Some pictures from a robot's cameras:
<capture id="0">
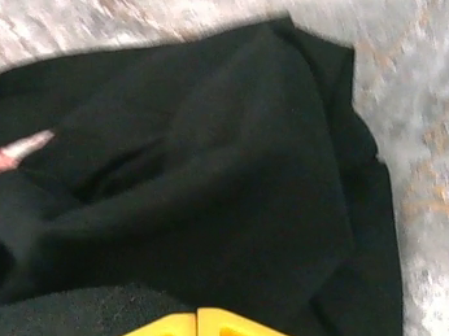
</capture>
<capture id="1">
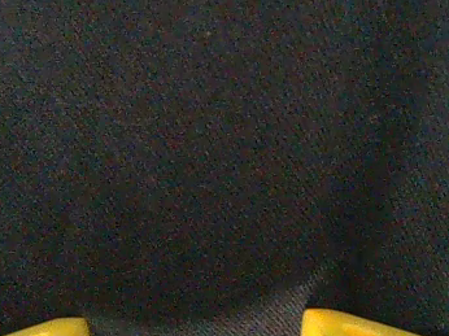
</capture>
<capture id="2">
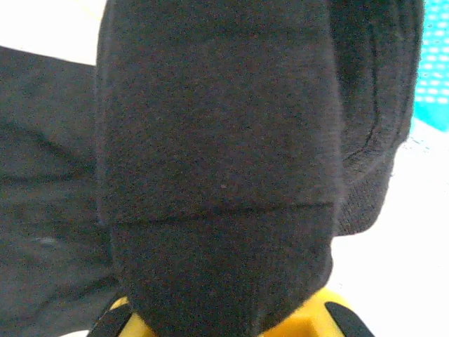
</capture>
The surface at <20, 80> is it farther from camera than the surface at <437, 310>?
No.
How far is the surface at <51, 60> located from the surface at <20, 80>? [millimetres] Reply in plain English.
The distance is about 25 mm.
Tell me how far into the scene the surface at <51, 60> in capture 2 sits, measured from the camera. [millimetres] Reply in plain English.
189 mm, roughly.
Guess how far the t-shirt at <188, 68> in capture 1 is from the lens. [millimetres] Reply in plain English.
About 69 mm.
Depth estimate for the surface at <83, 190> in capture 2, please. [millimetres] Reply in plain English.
Its depth is about 219 mm.
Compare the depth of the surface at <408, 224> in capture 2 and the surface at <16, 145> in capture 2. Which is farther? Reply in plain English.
The surface at <408, 224> in capture 2 is further away.
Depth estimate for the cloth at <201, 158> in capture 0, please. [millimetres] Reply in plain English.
177 mm.
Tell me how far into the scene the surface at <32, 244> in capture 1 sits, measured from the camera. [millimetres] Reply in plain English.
The surface at <32, 244> in capture 1 sits about 78 mm away.
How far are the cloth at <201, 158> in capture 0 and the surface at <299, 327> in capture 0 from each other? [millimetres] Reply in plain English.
That's roughly 79 mm.
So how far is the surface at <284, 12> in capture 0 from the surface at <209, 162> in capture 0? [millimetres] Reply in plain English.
My estimate is 141 mm.
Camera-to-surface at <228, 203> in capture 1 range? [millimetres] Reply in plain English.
The camera is 79 mm from the surface at <228, 203> in capture 1.
